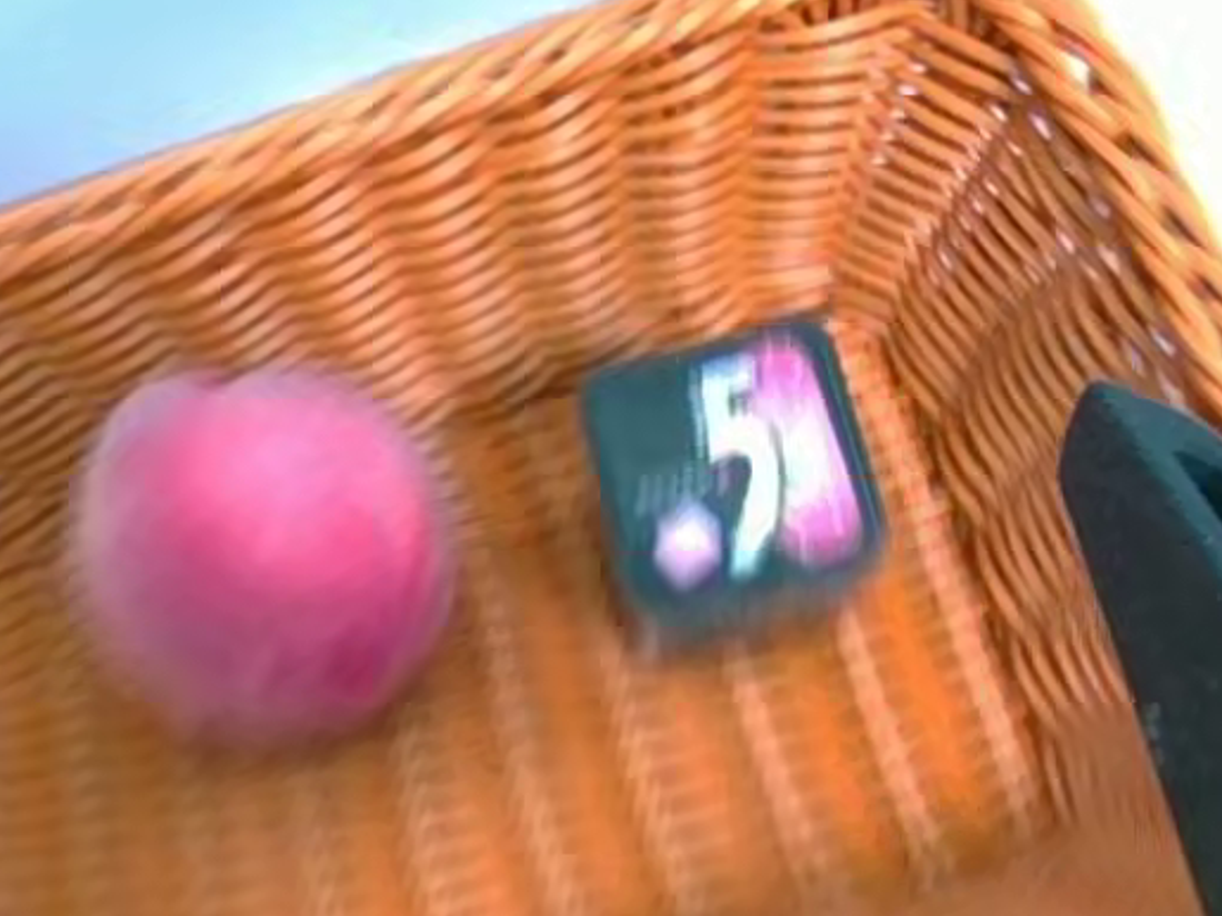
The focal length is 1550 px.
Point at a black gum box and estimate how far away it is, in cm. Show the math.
Position in the image: (746, 525)
Endpoints: (694, 348), (768, 623)
Size in pixels = √((768 − 694)² + (623 − 348)²) = 285 px
True size ≈ 4.6 cm
Distance from the camera = focal length × true size / size in pixels = 1550 × 4.6 / 285 = 25.0 cm
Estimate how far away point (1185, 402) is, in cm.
25.0
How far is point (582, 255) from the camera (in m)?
0.319
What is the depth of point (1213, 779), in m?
0.096
